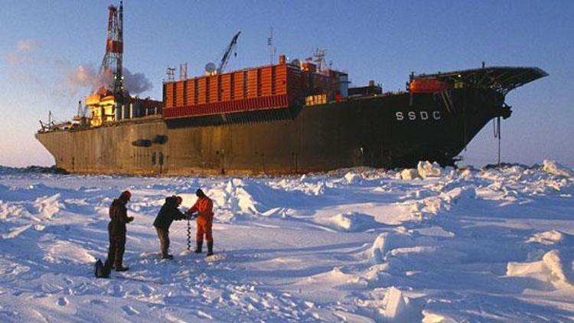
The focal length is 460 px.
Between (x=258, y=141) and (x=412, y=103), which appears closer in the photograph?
(x=412, y=103)

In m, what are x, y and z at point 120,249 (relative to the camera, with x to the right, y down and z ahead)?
(-2.59, 1.36, 7.14)

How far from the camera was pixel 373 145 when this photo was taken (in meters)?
25.3

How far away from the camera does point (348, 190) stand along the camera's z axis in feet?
51.0

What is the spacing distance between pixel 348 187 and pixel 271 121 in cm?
1307

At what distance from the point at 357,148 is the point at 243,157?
26.7ft

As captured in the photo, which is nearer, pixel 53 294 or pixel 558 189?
pixel 53 294

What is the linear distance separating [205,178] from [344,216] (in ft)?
60.2

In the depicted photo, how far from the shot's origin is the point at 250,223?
10.7 m

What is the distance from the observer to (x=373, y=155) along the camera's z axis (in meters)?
25.4

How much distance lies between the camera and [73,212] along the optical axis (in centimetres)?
1288

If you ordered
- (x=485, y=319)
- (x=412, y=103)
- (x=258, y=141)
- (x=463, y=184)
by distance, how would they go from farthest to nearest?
(x=258, y=141) → (x=412, y=103) → (x=463, y=184) → (x=485, y=319)

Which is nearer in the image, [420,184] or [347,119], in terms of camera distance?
[420,184]

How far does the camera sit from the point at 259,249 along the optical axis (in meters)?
8.29

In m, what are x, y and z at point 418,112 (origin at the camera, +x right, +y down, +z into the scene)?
(6.95, -2.61, 24.28)

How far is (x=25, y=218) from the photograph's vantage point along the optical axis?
1228 centimetres

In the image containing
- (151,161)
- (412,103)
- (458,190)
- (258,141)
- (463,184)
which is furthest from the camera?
(151,161)

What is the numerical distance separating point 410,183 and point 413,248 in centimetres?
1071

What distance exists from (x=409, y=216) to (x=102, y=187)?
16.5 meters

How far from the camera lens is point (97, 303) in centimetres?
527

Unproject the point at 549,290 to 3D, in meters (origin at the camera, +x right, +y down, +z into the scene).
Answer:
(3.16, 1.55, 5.53)

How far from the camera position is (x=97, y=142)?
41.5 metres

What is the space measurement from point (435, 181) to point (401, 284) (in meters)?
12.7
